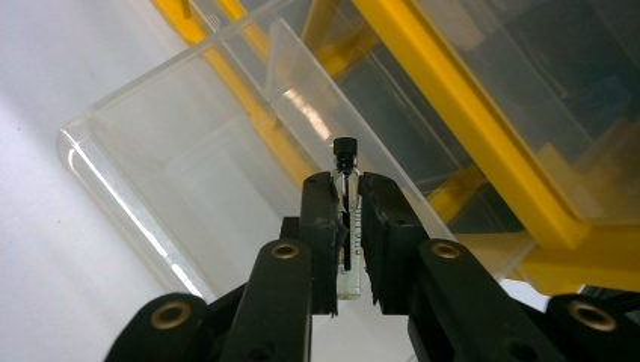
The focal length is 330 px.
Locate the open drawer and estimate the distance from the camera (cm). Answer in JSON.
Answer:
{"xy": [189, 151], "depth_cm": 28.4}

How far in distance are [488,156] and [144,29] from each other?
0.313m

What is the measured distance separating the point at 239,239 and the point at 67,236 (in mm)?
131

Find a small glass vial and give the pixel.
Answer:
(346, 172)

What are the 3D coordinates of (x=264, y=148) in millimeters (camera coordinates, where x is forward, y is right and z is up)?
(301, -50, 29)

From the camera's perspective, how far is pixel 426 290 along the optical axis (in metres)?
0.065

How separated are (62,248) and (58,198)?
0.129ft

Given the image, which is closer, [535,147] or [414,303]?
[414,303]

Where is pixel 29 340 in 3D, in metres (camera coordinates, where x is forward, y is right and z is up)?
(0.237, -0.210, -0.116)

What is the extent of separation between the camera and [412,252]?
0.075m

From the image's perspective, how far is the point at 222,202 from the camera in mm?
285

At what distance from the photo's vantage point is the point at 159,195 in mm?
274

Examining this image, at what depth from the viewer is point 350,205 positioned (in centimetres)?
8.9

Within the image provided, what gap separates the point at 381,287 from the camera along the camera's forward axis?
0.255 ft

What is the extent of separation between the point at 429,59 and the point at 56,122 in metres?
0.298

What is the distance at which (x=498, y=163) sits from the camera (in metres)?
0.100

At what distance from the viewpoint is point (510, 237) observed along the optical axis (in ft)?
0.404

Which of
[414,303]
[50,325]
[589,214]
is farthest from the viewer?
[50,325]
